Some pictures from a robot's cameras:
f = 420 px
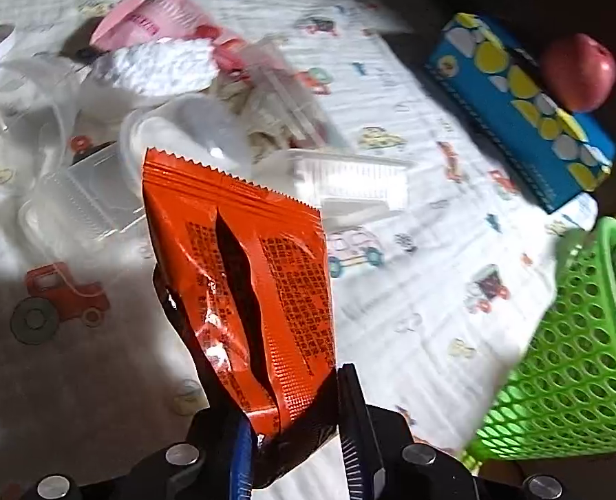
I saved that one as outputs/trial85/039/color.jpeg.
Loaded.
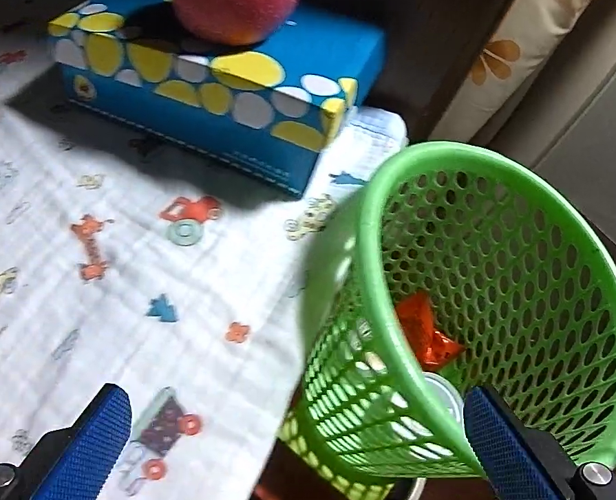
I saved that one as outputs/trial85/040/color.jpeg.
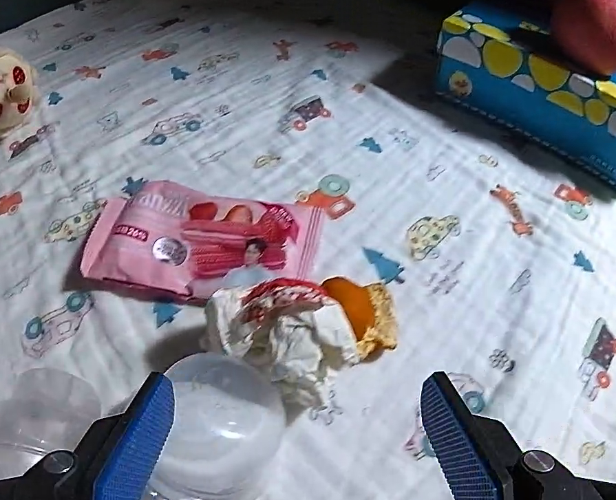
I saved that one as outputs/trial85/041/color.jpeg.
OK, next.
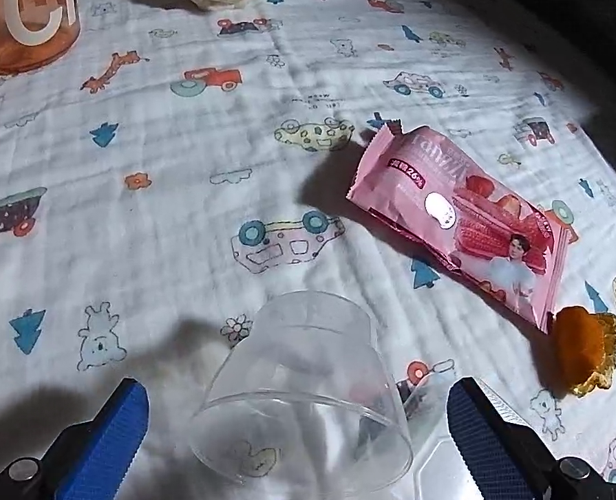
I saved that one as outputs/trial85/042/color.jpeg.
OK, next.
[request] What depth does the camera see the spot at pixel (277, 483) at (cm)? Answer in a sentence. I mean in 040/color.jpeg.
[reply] Along the camera's viewing axis, the spot at pixel (277, 483) is 42.9 cm out.
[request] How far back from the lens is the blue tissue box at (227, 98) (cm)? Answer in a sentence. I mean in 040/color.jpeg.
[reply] As far as I can tell, the blue tissue box at (227, 98) is 24.0 cm from the camera.
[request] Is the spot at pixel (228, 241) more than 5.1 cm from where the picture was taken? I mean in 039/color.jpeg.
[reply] Yes.
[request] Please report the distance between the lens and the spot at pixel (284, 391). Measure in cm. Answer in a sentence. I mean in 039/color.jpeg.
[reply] The camera sees the spot at pixel (284, 391) at a depth of 9.9 cm.
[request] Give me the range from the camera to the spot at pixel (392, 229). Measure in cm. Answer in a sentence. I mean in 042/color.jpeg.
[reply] The spot at pixel (392, 229) lies at roughly 20.6 cm from the camera.
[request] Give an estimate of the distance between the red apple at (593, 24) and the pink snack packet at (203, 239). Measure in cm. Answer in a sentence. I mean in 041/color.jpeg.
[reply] The segment joining the red apple at (593, 24) and the pink snack packet at (203, 239) has a length of 33.1 cm.
